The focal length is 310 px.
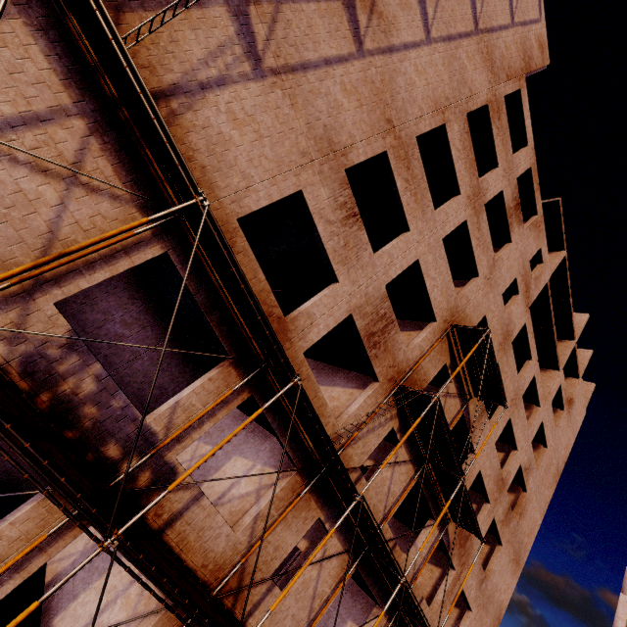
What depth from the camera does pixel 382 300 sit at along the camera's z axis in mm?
10922

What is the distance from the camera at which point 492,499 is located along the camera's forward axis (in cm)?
1744

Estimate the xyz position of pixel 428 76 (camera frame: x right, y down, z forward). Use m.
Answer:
(4.30, -8.84, 11.71)

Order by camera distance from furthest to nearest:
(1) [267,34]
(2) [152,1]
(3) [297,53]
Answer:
(3) [297,53], (1) [267,34], (2) [152,1]

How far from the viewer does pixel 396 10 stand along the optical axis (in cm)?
1045

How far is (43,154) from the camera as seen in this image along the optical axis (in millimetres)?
5414

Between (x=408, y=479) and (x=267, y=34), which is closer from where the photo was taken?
(x=267, y=34)

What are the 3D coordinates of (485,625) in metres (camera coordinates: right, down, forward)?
(9.83, 17.84, 17.92)

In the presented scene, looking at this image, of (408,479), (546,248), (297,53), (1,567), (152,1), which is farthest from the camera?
(546,248)

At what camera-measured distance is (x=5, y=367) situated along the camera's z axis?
5.29 meters

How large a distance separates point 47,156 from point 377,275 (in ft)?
28.6

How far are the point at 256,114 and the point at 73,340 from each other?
21.2 feet

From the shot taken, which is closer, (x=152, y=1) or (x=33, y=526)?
(x=33, y=526)

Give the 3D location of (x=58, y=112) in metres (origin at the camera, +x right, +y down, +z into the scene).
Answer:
(-4.47, -3.53, 5.50)

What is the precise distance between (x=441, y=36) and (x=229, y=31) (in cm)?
934

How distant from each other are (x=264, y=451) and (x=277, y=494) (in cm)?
236

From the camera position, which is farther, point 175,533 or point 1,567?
point 175,533

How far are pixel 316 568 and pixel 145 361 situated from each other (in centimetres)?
1030

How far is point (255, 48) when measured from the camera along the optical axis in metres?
7.59

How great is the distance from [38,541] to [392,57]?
1543cm

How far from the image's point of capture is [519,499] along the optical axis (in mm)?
20609

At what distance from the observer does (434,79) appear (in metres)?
11.9

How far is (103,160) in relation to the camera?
5922mm
